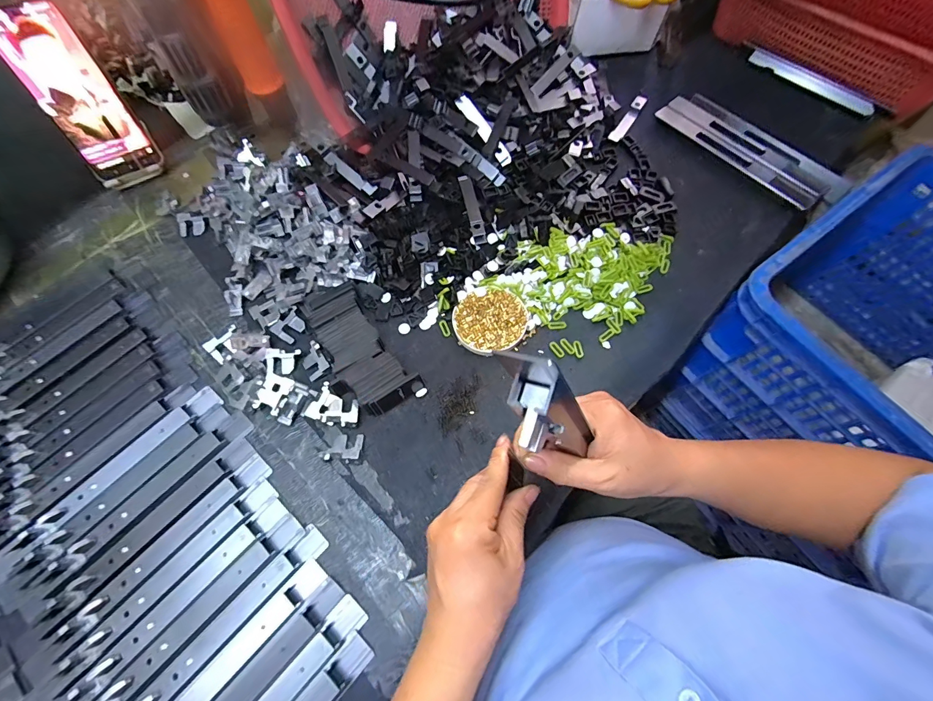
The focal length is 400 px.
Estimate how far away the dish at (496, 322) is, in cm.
41.6
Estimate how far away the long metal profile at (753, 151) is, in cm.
49.5
